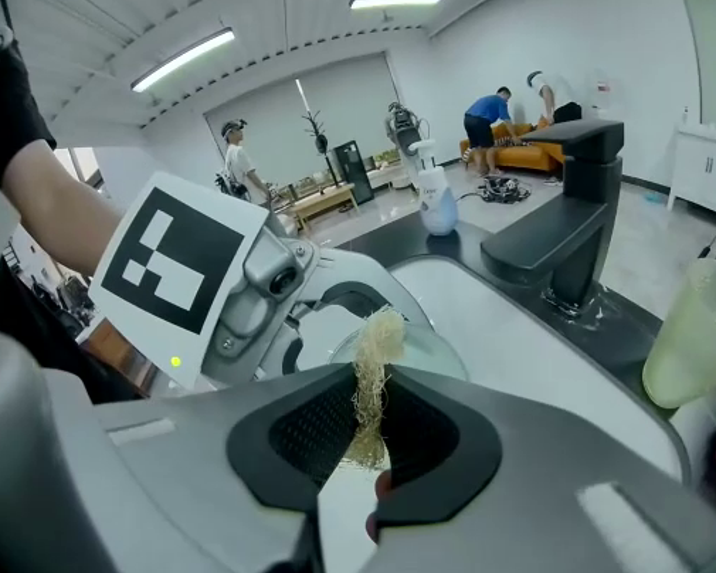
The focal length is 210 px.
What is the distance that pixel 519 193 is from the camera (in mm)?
1801

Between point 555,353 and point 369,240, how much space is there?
38.6cm

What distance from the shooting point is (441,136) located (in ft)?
10.865

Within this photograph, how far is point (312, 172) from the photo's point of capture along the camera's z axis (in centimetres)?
354.6

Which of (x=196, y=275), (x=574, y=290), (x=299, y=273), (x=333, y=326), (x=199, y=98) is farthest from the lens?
(x=199, y=98)

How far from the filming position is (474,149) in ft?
8.676

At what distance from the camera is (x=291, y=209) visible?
3215mm

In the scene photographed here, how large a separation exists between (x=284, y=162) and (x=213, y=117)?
155.6 cm

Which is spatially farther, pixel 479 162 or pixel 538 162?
pixel 479 162

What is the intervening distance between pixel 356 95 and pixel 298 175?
1.811 m

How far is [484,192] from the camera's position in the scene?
204.9cm

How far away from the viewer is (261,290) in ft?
0.343

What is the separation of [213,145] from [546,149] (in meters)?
5.021

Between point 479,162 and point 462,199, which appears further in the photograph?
point 479,162

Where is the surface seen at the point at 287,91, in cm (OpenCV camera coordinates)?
(-129.6, -327.3, 273.7)

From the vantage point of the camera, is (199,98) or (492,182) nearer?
(492,182)

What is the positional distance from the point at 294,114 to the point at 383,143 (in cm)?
173.2

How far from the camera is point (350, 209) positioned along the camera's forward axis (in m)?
3.441

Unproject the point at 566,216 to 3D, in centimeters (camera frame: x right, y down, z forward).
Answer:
(14.1, -4.4, 10.3)

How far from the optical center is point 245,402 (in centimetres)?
6.4

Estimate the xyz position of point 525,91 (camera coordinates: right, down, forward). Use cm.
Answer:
(227.7, -262.0, 170.8)

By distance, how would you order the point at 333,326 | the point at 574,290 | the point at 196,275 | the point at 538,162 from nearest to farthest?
the point at 196,275, the point at 574,290, the point at 333,326, the point at 538,162

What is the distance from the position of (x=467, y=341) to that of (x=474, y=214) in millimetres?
2149
